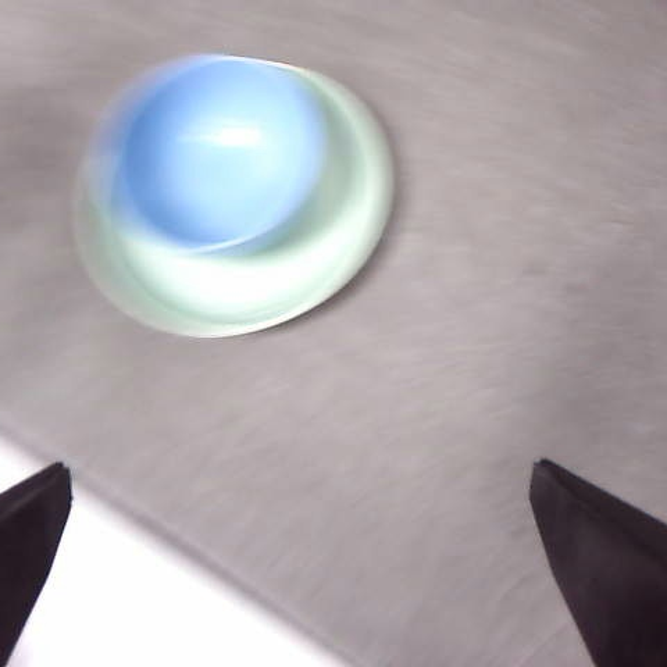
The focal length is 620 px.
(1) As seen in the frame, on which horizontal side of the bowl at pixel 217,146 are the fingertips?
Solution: right
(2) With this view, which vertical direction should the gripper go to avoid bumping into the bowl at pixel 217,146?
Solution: down
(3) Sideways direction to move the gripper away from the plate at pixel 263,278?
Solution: right
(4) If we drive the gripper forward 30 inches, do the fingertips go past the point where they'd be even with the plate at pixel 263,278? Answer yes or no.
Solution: yes
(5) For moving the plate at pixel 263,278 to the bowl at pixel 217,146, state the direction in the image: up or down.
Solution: up
